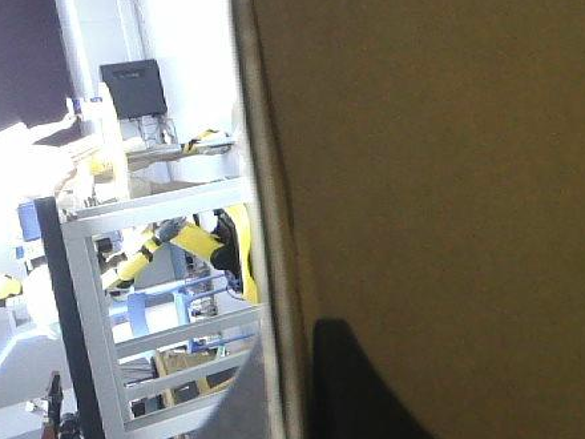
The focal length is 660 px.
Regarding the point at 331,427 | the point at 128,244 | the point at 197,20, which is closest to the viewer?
the point at 331,427

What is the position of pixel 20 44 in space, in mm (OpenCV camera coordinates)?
(-1957, -1264, 4753)

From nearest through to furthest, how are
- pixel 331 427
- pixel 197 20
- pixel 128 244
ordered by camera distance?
pixel 331 427 < pixel 128 244 < pixel 197 20

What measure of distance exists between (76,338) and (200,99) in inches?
123.71

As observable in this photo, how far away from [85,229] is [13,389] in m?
3.92

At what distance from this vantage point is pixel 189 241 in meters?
3.23

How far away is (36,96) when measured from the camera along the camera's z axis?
4.79 meters

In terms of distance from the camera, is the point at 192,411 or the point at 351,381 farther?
the point at 192,411

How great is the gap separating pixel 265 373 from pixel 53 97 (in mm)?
5137

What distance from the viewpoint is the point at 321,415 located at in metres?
0.09

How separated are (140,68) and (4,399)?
8.724ft

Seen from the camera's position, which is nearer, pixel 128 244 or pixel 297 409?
pixel 297 409

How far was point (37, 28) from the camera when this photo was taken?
4.79 m

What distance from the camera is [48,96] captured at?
482.2cm

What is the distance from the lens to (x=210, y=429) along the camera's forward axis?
0.08 metres

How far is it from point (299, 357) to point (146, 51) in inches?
211.45

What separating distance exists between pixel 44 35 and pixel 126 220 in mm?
3761

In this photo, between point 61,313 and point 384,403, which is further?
point 61,313

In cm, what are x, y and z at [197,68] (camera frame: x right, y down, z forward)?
(-63.8, -101.6, 439.1)

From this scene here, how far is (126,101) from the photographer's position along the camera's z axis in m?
5.06

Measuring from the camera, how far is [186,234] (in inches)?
126.93

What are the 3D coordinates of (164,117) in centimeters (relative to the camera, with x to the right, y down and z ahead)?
(-100.9, -80.3, 516.0)

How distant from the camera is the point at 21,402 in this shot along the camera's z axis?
4967 millimetres
